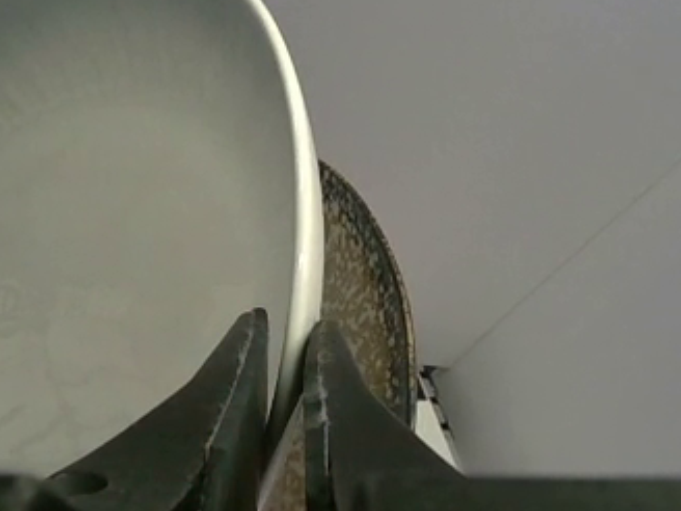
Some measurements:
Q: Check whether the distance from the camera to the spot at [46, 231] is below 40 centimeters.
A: Yes
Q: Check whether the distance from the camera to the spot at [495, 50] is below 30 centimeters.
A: No
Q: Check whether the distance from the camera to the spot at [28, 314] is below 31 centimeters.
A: Yes
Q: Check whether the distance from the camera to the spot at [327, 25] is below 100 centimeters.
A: Yes
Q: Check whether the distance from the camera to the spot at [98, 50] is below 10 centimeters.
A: No
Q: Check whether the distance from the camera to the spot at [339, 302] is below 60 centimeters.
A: Yes
